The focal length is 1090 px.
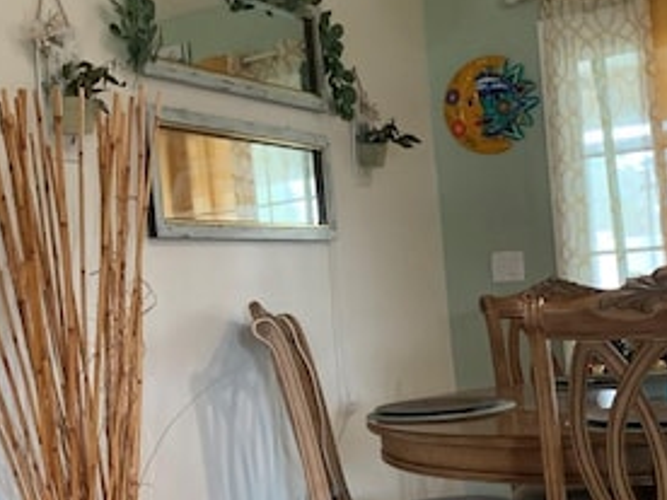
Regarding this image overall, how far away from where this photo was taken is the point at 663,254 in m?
3.88

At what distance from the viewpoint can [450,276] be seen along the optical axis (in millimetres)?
4258

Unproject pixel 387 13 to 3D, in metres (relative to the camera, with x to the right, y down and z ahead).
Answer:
(0.19, -0.85, 4.03)

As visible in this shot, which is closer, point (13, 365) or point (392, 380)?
point (13, 365)

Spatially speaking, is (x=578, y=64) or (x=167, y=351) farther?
(x=578, y=64)

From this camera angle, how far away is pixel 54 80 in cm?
230

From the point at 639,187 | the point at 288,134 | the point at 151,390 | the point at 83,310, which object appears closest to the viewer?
the point at 83,310

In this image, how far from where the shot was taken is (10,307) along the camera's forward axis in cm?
204

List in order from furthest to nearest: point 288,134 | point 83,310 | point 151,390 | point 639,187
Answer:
1. point 639,187
2. point 288,134
3. point 151,390
4. point 83,310

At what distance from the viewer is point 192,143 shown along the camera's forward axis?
9.16 ft

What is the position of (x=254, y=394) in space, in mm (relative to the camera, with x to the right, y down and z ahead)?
(-214, 393, 2936)

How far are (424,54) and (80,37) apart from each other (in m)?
2.09

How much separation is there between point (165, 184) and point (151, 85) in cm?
25

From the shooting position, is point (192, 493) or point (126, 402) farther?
point (192, 493)

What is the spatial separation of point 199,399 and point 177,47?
89 centimetres

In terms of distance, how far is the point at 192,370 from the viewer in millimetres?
2667

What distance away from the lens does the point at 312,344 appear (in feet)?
10.6

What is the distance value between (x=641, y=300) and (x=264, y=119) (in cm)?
148

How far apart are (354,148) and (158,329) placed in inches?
50.4

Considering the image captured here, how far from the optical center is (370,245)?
146 inches

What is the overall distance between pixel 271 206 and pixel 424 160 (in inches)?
48.5

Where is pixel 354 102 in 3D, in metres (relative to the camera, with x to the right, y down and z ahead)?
(0.06, -0.47, 3.58)

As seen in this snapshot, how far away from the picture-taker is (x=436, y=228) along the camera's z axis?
13.9 feet
